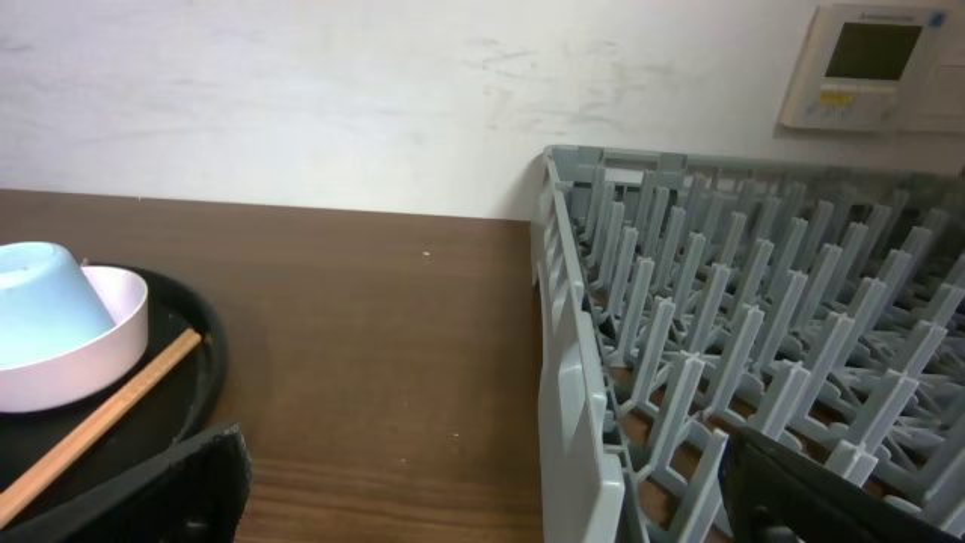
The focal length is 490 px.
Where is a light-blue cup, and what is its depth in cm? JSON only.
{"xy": [55, 315], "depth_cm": 30.4}
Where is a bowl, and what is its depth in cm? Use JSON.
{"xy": [45, 383], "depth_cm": 29.7}
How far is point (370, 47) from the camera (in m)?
0.533
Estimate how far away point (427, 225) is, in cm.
60.2
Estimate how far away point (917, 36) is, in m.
0.508
